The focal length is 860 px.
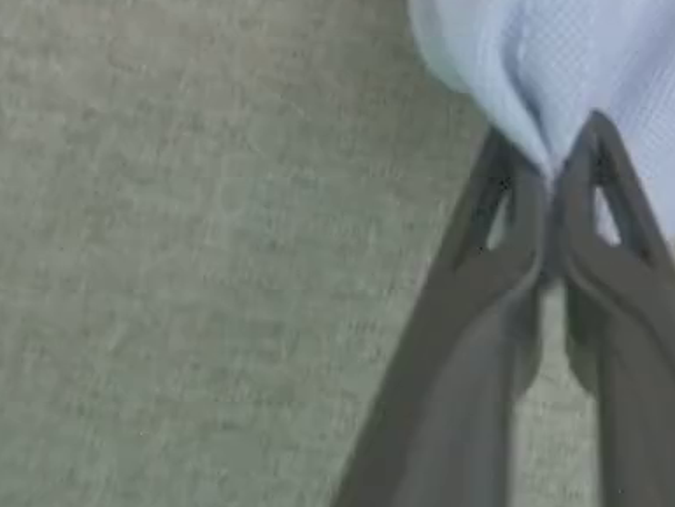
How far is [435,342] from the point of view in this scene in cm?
7.6

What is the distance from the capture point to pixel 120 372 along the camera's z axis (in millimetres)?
149

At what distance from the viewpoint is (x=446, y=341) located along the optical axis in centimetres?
7.6

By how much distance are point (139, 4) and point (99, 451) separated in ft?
0.234

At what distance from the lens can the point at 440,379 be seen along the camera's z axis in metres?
0.073

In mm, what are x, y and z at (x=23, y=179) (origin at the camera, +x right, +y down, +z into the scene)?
(-48, -12, 145)

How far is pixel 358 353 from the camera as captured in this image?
15.4 centimetres

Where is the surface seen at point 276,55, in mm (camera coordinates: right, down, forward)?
(-11, -35, 150)

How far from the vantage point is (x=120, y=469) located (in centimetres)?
15.0

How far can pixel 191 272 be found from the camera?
0.492 feet

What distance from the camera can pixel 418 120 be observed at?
154 mm

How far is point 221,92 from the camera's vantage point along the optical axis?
5.87 inches

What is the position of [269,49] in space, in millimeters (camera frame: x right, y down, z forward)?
(-12, -35, 150)
